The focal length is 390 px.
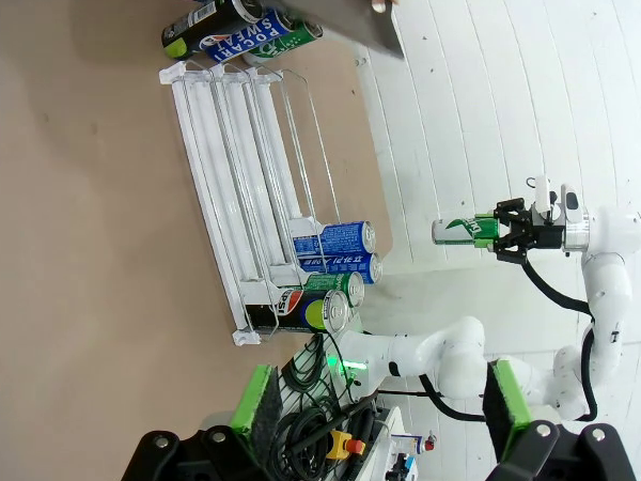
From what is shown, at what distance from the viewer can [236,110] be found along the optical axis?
0.549 meters

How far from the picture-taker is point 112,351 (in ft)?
1.156

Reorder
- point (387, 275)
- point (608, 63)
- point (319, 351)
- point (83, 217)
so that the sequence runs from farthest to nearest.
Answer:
point (387, 275), point (608, 63), point (319, 351), point (83, 217)

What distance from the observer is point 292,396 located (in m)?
0.857

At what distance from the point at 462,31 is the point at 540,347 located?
166.3cm

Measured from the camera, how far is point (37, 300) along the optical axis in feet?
0.940

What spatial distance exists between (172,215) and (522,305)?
1837 millimetres

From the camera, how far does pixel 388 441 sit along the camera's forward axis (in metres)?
1.134

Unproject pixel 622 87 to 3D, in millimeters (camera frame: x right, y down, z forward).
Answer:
(1403, -728, 1309)

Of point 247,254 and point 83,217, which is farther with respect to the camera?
point 247,254

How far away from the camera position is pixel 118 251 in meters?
0.372

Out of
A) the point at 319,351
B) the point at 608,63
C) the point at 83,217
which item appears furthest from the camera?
the point at 608,63

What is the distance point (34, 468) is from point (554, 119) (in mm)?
2026

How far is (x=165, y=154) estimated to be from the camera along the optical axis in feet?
1.434

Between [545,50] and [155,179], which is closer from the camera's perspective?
[155,179]

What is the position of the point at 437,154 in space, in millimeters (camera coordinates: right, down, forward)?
(582, -431, 1842)

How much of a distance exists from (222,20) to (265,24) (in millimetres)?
84

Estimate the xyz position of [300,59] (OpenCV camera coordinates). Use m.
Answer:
(-0.041, -0.373, 0.738)

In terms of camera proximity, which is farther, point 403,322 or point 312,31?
point 403,322

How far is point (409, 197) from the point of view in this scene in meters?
1.979

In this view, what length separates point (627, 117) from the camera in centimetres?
134.1

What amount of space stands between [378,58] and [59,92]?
179.8cm

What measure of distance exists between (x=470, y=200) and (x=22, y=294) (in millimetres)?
1869
